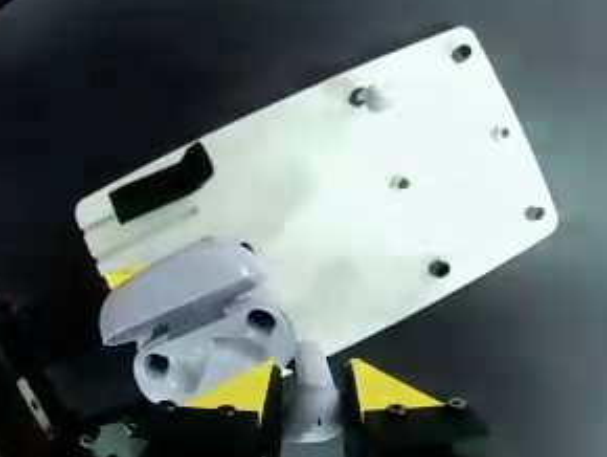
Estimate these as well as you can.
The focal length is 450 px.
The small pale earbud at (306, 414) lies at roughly 0.107 m from the camera.
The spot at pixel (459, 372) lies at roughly 0.288 m from the camera.
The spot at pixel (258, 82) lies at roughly 0.277 m from the camera.
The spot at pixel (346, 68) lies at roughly 0.279 m from the camera.
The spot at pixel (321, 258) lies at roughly 0.275 m from the camera.
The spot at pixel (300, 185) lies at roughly 0.273 m from the camera.
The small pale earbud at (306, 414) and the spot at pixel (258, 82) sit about 0.224 m from each other.
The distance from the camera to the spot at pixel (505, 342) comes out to 0.289 m.
